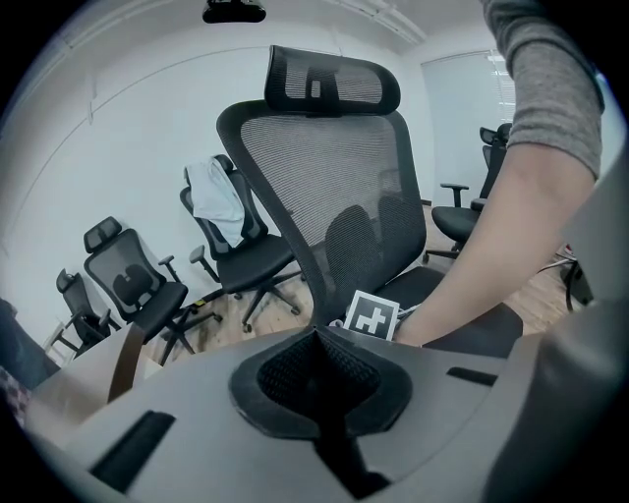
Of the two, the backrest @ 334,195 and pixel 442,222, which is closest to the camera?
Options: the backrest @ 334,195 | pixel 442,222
the backrest @ 334,195
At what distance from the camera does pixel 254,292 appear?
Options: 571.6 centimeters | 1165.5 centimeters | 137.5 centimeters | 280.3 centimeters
137.5 centimeters
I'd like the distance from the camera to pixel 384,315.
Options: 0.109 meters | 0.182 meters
0.182 meters
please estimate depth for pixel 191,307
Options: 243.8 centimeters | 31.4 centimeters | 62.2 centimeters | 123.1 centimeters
123.1 centimeters
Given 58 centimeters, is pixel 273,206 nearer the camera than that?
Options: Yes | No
Yes
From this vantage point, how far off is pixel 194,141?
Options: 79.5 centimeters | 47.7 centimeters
79.5 centimeters
